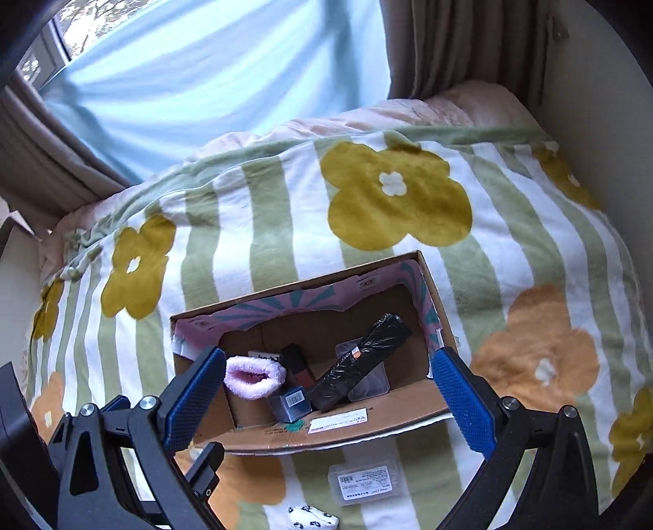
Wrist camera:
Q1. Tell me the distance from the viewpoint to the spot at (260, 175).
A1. 0.454 meters.

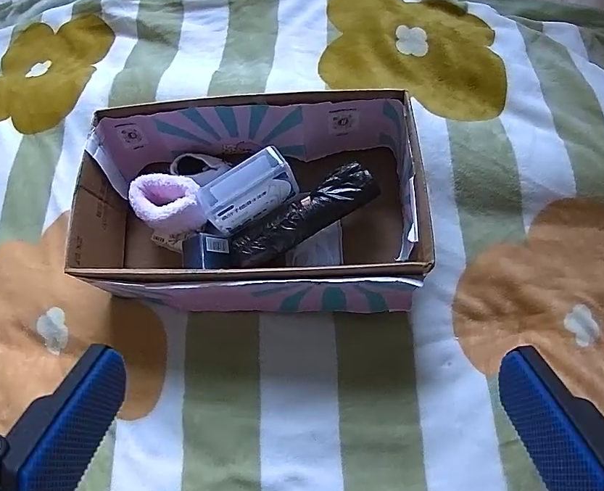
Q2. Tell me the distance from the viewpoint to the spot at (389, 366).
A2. 0.397 meters.

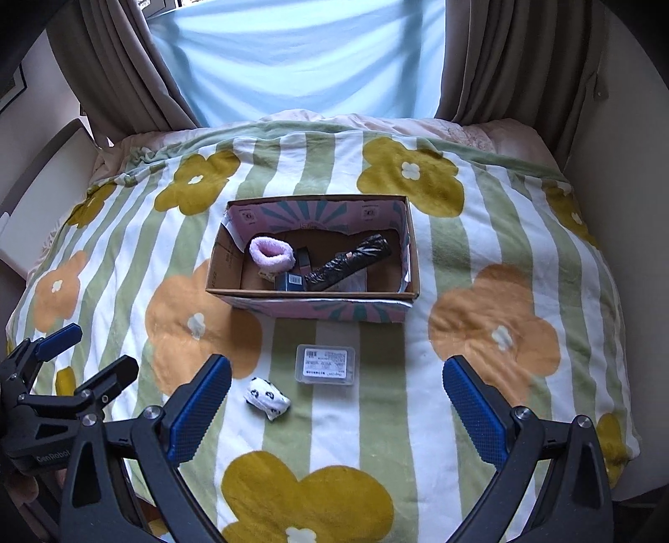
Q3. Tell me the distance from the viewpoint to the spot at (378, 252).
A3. 0.402 meters.

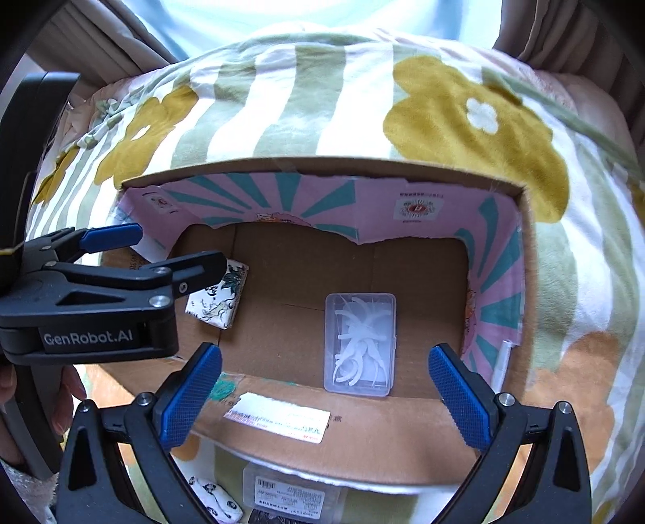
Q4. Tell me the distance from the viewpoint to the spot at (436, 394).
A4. 0.171 meters.

